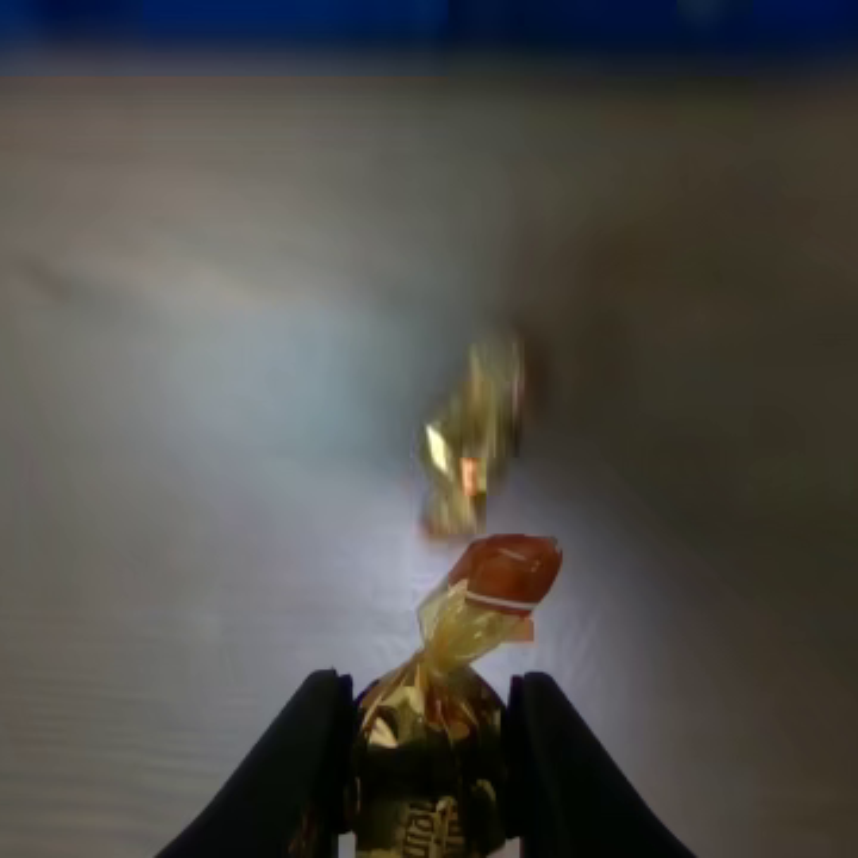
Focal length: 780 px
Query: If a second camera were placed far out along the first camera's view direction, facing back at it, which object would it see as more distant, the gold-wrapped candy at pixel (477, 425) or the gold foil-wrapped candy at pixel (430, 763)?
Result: the gold foil-wrapped candy
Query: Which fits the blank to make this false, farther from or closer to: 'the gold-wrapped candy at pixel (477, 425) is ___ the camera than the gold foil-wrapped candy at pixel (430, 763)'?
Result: closer to
